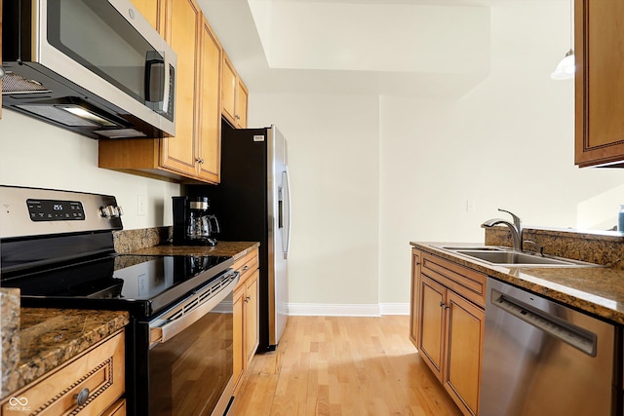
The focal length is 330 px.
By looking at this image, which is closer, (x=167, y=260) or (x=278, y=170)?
(x=167, y=260)

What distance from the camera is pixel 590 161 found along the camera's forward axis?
139cm

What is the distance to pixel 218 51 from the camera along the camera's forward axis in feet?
7.41

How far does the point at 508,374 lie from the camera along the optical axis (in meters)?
1.23

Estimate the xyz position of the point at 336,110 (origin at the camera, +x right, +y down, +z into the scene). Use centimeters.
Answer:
(25, -99, 332)

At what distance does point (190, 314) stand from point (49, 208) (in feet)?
2.20

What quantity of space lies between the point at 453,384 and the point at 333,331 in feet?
4.36

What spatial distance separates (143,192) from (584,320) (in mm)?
2042

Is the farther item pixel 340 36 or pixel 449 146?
pixel 449 146

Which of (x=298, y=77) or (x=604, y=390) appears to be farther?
(x=298, y=77)

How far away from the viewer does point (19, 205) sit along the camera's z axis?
1061 millimetres

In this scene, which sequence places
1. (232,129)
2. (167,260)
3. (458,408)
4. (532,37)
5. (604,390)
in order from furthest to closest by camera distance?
(532,37) > (232,129) > (458,408) > (167,260) > (604,390)

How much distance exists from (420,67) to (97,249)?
263 centimetres

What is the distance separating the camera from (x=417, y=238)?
342 cm

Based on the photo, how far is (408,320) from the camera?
324 centimetres

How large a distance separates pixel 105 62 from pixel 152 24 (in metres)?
0.49

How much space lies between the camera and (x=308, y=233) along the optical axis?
3.33 m

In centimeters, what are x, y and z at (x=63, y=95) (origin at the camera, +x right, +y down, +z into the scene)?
(-74, -33, 97)

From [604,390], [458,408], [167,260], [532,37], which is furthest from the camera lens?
[532,37]

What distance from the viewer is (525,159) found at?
11.4 feet

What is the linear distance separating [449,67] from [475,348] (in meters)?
2.24

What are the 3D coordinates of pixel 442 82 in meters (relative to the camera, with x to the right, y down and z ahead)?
(1.17, -1.13, 2.94)

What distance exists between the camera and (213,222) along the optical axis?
233 centimetres
